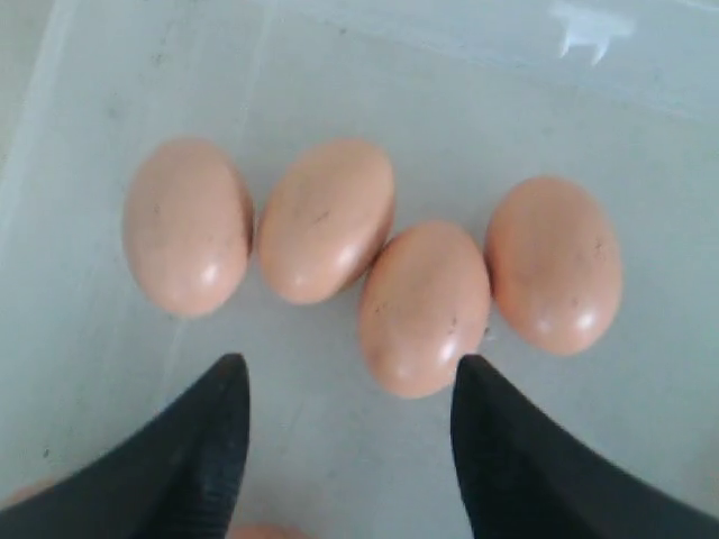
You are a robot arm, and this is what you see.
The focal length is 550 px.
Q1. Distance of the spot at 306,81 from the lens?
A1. Looks like 22.2cm.

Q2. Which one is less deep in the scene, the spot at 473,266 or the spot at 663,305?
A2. The spot at 473,266 is the nearer one.

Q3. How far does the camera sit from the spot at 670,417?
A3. The depth is 21.4cm.

